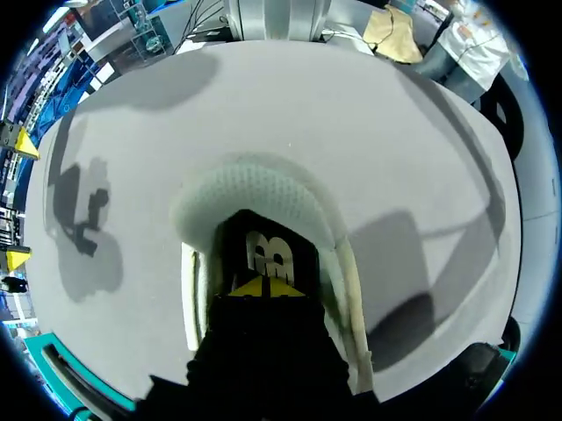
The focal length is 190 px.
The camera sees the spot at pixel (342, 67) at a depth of 190mm.
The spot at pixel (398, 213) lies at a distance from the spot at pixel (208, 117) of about 221mm.
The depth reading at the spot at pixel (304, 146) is 167mm.
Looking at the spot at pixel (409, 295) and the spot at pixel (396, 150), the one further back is the spot at pixel (396, 150).
